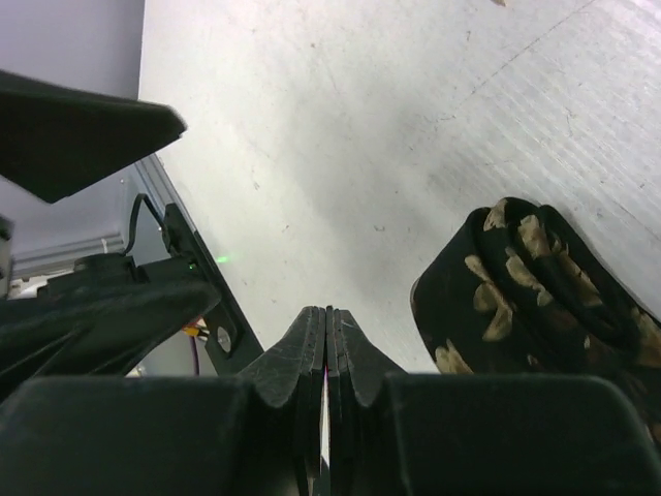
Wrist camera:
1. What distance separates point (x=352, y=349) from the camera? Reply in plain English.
The camera is separated from point (x=352, y=349) by 96 mm.
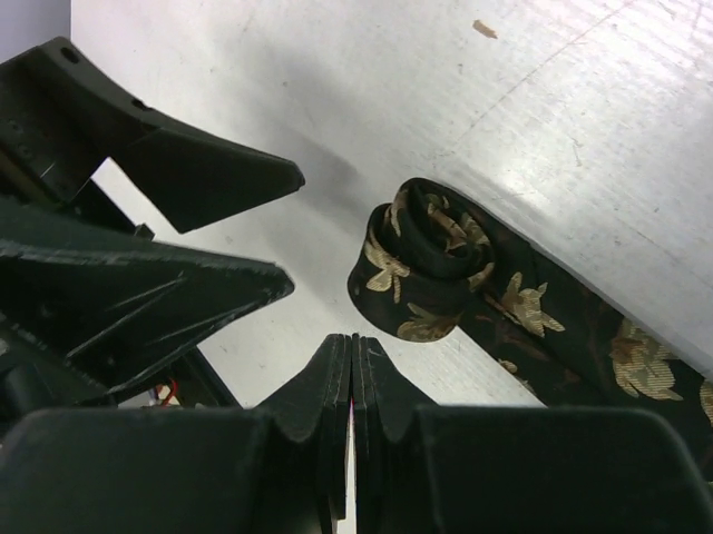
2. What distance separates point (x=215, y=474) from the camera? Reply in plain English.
The camera is separated from point (x=215, y=474) by 29 mm.
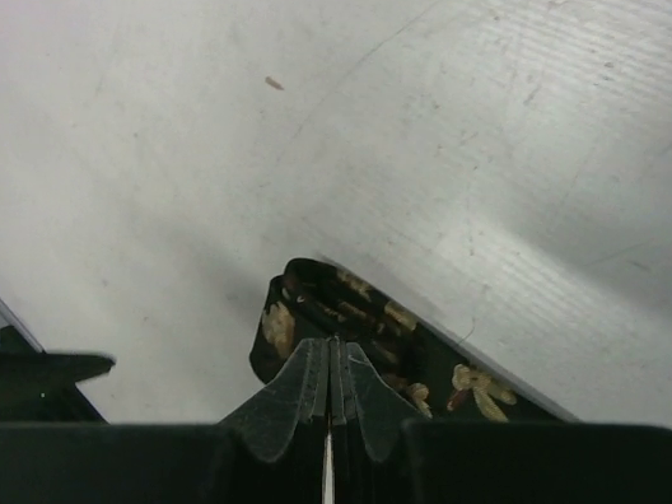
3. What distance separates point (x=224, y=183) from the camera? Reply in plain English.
The camera is separated from point (x=224, y=183) by 295 mm.
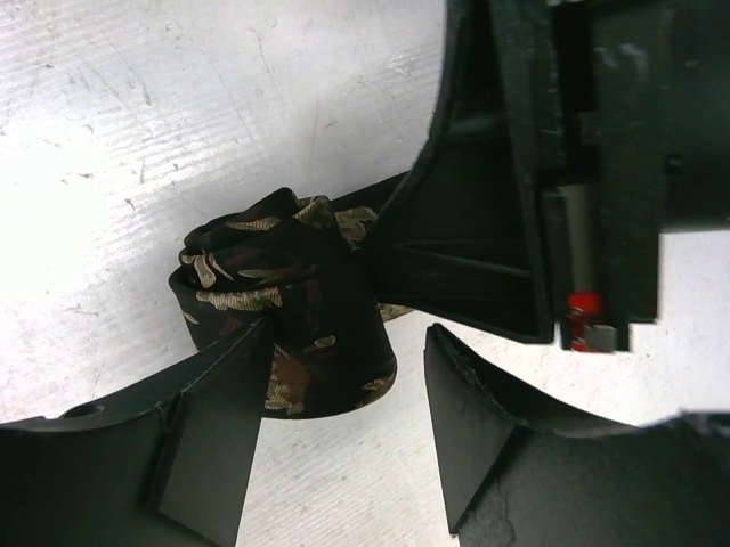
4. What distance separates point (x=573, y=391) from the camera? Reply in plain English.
The camera is separated from point (x=573, y=391) by 278 mm.
